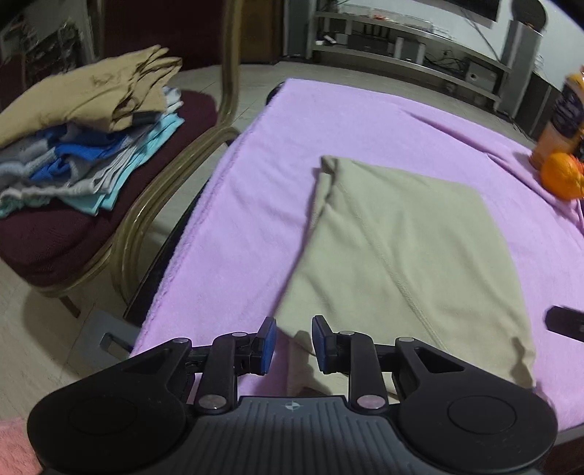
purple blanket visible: Yep
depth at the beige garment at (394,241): 22.5 cm
